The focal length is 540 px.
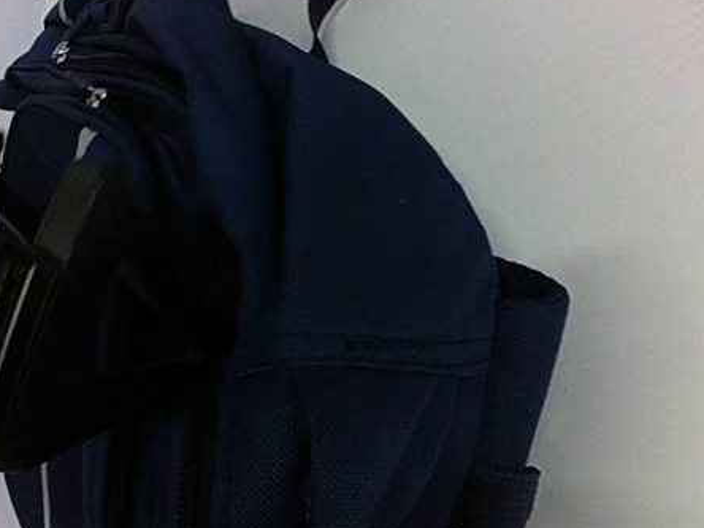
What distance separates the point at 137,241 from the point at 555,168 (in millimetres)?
136

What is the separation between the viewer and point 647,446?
0.154m

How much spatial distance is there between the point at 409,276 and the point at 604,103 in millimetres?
99

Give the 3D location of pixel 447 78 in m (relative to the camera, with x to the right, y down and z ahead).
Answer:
(0.037, -0.072, 0.201)

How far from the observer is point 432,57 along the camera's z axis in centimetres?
20.5

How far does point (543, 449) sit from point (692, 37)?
151mm

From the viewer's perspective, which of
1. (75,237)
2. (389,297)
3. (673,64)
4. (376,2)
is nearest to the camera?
(75,237)

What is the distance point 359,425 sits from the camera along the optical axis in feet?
0.327

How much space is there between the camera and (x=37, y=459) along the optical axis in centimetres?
9.5

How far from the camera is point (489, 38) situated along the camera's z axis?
0.188m

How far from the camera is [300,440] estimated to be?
0.318ft

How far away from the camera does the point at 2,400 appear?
86 millimetres

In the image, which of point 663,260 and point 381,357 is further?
point 663,260

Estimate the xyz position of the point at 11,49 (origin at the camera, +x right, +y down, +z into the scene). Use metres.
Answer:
(-0.425, -0.270, 0.548)

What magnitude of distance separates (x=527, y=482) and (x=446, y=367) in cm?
6.5

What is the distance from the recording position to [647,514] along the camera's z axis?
15.2 cm

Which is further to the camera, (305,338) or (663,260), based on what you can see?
(663,260)

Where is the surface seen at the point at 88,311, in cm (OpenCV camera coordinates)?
(-5.4, 1.0, 10.2)

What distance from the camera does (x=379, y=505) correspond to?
92 millimetres

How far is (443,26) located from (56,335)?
179 millimetres

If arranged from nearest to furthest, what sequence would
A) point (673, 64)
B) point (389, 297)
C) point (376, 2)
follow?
point (389, 297), point (673, 64), point (376, 2)

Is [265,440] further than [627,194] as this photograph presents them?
No

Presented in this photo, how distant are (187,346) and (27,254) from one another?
55 millimetres
